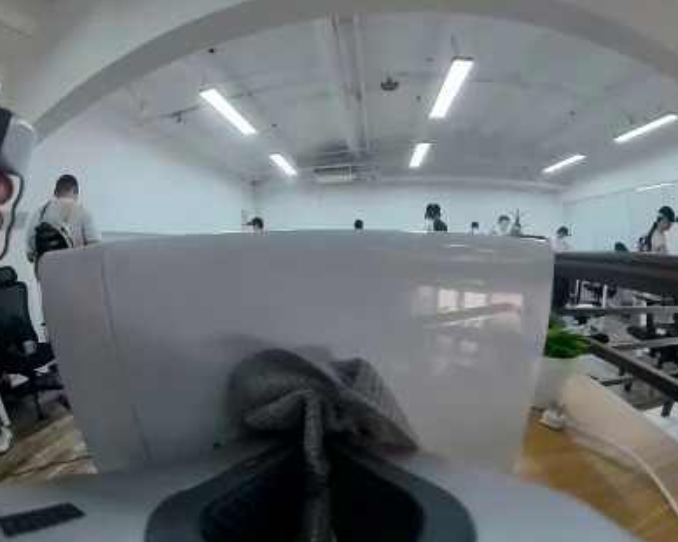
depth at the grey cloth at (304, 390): 0.3ft.
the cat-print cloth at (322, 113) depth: Not visible.
